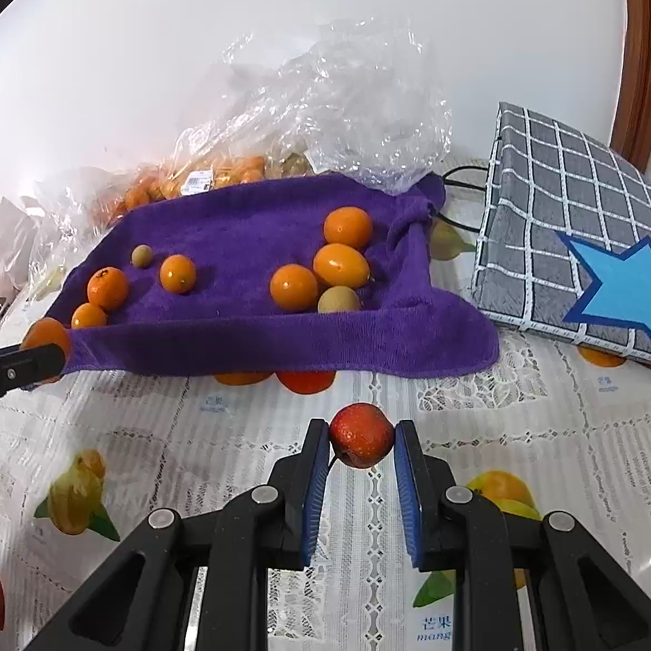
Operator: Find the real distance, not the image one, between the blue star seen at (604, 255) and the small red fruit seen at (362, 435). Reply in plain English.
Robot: A straight line from the blue star seen at (604, 255) to the small red fruit seen at (362, 435) would be 10.2 inches long.
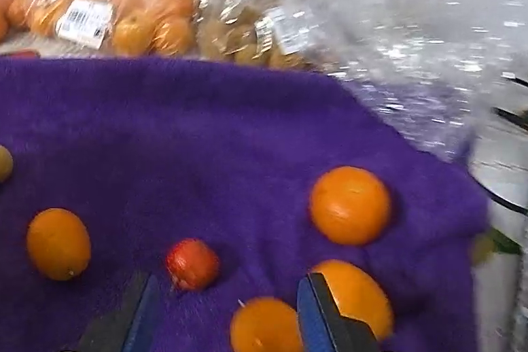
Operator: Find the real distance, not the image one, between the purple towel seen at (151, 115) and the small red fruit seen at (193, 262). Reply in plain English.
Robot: A straight line from the purple towel seen at (151, 115) to the small red fruit seen at (193, 262) would be 4.7 inches long.
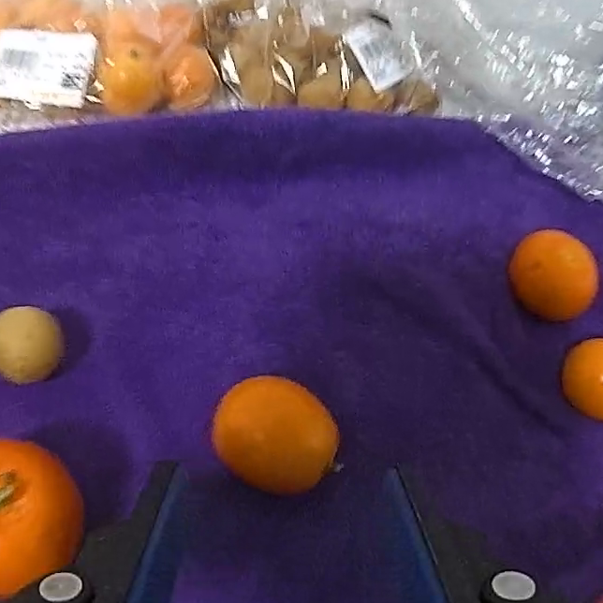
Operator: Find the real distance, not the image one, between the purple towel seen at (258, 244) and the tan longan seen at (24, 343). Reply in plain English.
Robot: A straight line from the purple towel seen at (258, 244) to the tan longan seen at (24, 343) would be 4.0 inches long.
